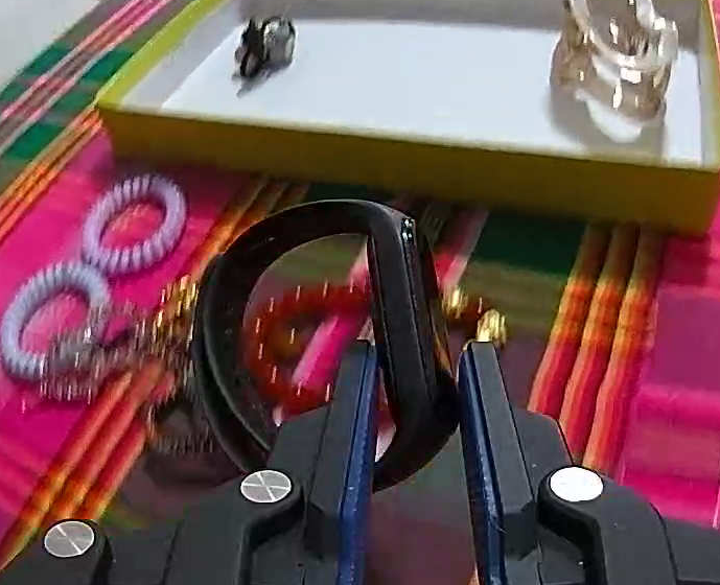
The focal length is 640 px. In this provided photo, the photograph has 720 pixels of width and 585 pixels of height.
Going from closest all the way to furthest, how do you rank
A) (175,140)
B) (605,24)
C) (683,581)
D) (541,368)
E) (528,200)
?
(683,581)
(541,368)
(528,200)
(605,24)
(175,140)

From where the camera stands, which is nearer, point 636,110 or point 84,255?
point 636,110

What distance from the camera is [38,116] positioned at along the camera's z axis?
1.181ft

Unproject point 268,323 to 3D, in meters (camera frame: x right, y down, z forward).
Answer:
(-0.031, 0.011, 0.220)

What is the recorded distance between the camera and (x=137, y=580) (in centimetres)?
7.2

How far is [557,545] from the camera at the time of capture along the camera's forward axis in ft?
0.25

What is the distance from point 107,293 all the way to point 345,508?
198mm

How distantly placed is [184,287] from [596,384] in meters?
0.15

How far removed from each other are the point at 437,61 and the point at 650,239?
0.15 meters

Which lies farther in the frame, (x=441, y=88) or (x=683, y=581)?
(x=441, y=88)

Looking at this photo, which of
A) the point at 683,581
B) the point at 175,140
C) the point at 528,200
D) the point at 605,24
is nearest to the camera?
the point at 683,581

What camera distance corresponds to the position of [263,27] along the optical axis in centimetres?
32.3

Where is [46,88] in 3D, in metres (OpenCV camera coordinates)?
(-0.215, -0.130, 0.383)

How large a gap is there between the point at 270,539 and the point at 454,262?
0.16m

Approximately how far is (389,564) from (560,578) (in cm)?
10.8

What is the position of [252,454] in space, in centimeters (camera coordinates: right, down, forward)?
(-2.2, 3.4, 13.0)

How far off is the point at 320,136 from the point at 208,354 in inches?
5.04

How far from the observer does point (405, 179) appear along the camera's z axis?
0.807 feet

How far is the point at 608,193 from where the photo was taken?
214mm

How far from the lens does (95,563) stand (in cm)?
7.0

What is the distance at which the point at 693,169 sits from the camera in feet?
0.62

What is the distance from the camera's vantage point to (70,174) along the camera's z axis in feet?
1.02

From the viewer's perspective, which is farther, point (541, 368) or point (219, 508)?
point (541, 368)
